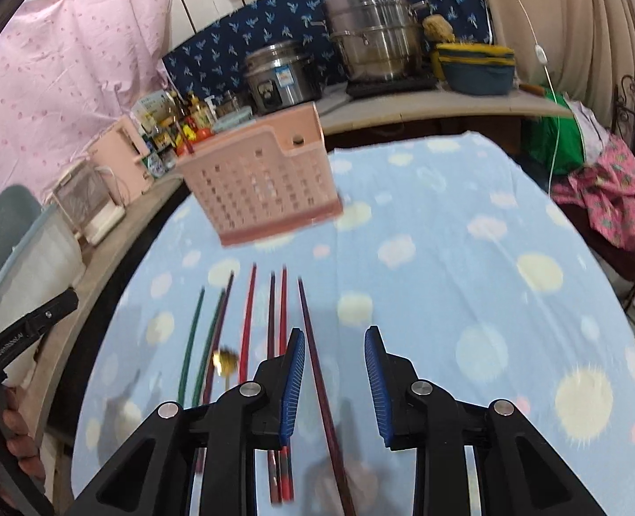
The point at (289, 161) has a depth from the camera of 310 millimeters.
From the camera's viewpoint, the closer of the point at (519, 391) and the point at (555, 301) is the point at (519, 391).
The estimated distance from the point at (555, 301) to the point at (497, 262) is 73 millimeters.
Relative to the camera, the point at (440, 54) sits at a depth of 549 millimeters.
